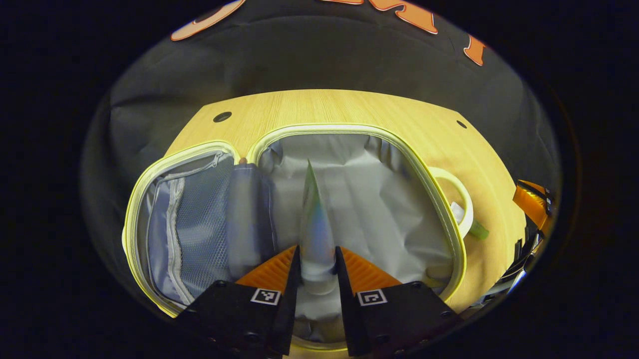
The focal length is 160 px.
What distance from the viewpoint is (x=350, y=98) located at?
1.389 feet

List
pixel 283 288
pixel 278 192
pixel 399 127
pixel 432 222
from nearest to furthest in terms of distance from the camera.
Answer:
pixel 283 288 < pixel 432 222 < pixel 278 192 < pixel 399 127

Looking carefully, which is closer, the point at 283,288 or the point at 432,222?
the point at 283,288

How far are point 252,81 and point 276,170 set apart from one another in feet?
1.239

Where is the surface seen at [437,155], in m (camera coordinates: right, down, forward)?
(0.291, -0.076, 0.309)

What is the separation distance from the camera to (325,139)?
9.01 inches

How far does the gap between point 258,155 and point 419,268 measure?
275mm

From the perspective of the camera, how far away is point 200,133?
12.75 inches

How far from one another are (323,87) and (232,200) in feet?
1.569

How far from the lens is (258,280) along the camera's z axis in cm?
8.0

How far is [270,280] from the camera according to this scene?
0.082 meters

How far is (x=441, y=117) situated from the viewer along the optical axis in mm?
431

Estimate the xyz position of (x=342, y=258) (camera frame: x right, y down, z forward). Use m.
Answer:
(0.019, 0.071, 0.117)

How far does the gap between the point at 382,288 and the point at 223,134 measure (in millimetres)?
416

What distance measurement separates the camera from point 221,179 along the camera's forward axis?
0.187 meters

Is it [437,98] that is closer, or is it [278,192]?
[278,192]

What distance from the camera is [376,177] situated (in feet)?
0.794
